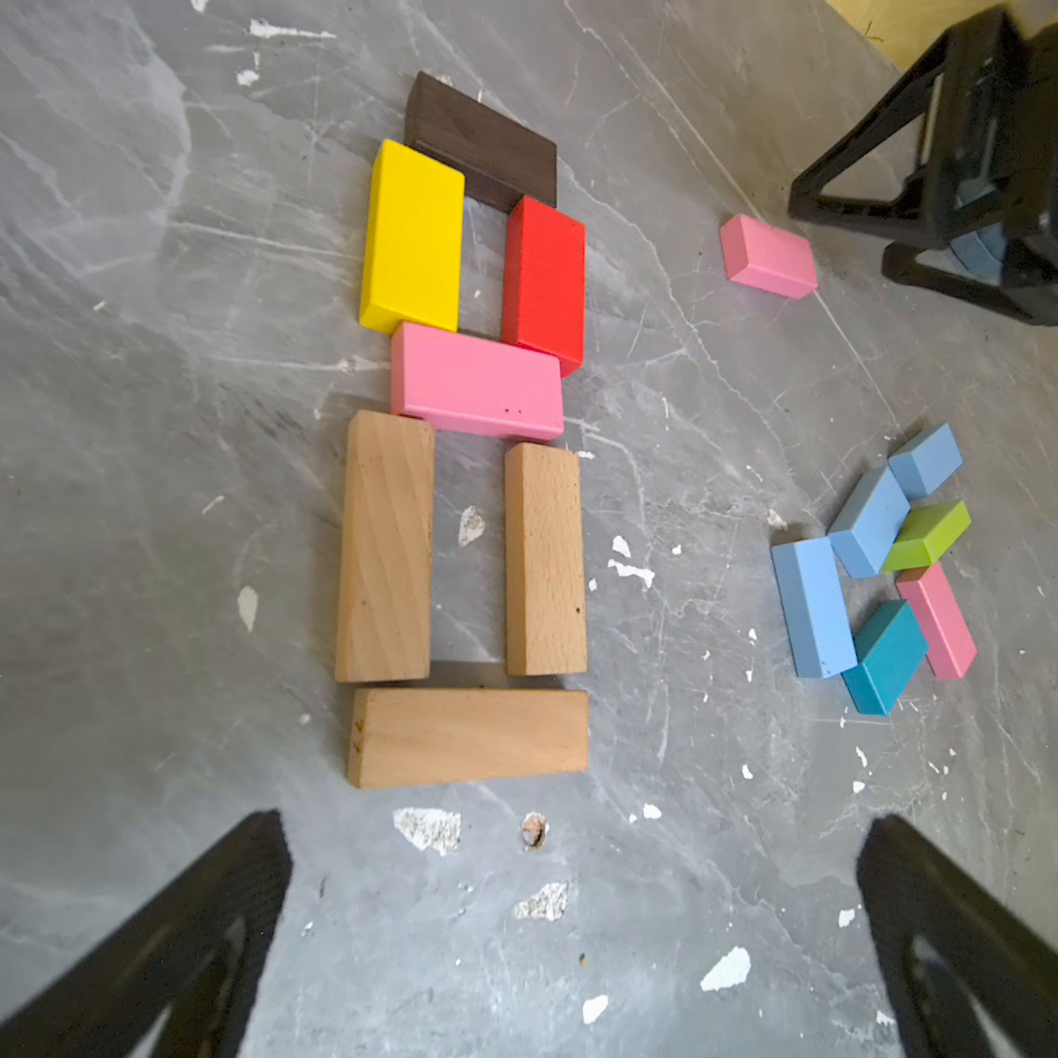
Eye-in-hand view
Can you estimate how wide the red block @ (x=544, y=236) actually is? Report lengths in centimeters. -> Around 3.2 cm, I'd say.
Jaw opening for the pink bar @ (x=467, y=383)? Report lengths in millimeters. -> It's about 31 mm across.
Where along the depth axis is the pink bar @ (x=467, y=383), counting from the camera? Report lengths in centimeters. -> Its depth is about 19.8 cm.
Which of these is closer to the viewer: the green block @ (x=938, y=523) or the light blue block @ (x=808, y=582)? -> The light blue block is closer.
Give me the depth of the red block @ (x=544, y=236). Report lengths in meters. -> The camera is 0.230 m from the red block @ (x=544, y=236).
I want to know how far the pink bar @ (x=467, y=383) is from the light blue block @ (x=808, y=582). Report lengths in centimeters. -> approx 18.2 cm
